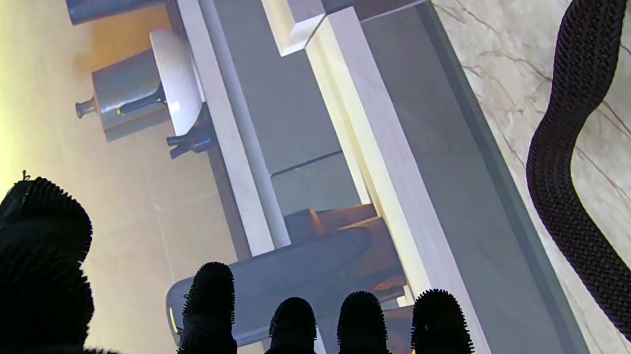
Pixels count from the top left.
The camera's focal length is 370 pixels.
I wonder if the black woven belt at [551, 159] is further away from the camera than point [455, 118]. Return a boolean.
=> false
Which lies at the greater depth: point [244, 38] or point [501, 272]?
=> Point [244, 38] is more distant.
Say the depth of point [61, 139]. [centimetres]
=> Maybe 43.8 cm.
Is point [528, 41] further away from the camera than point [14, 74]? Return a boolean.
=> false
How far away does point [565, 59] sit from the point where this was shot? [centimetres]
=> Maybe 21.0 cm.
Could you tell me how far apart point [14, 74] and the black woven belt at [551, 159] really are? [centimetres]
=> Around 62.2 cm, point to point.
